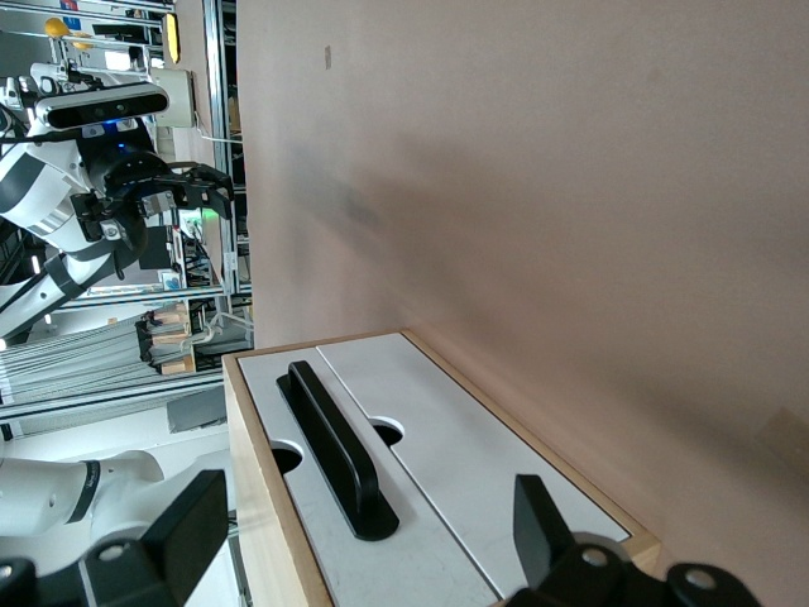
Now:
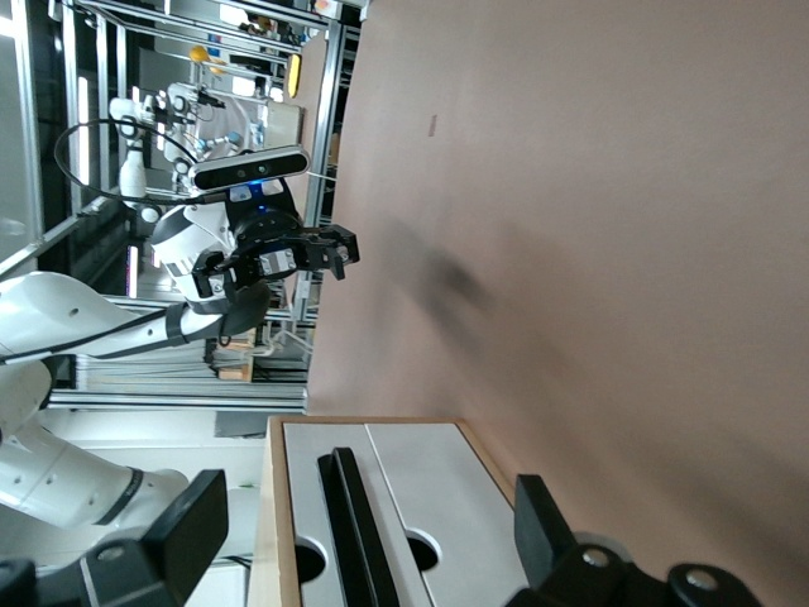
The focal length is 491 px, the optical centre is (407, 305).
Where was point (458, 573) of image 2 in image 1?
[421, 440]
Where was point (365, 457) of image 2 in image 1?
[321, 372]
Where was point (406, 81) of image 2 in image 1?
[293, 18]
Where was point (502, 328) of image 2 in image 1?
[426, 233]
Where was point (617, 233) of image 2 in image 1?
[509, 115]
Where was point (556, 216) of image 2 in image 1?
[456, 115]
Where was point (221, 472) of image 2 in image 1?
on the gripper
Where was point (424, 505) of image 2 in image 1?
[382, 398]
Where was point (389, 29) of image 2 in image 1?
out of view
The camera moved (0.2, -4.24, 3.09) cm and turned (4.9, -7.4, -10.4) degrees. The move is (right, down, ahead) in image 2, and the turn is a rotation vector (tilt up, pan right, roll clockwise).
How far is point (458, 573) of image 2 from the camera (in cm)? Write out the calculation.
In image 1: (421, 440)
Lens distortion: small
Without the rotation = (421, 440) rotated by (-4.9, 7.4, 10.4) degrees = (456, 494)
Shift in y = 494 - 573 = -79 px
Pixels from centre = 494 - 305 = 189 px
Depth = (focal length · move down - pixels from centre · move ahead) / shift = (491 · (-4.24) - 189 · 3.09) / (-79) = (-2081.84 - 584.01) / (-79) = -2665.85 / (-79) = 33.7 cm
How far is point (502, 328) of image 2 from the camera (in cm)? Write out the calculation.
In image 1: (426, 233)
Lens distortion: small
Without the rotation = (426, 233) rotated by (-4.9, 7.4, 10.4) degrees = (498, 285)
Shift in y = 285 - 328 = -43 px
Pixels from centre = 285 - 305 = -20 px
Depth = (focal length · move down - pixels from centre · move ahead) / shift = (491 · (-4.24) - (-20) · 3.09) / (-43) = (-2081.84 - (-61.8)) / (-43) = -2020.04 / (-43) = 47.0 cm
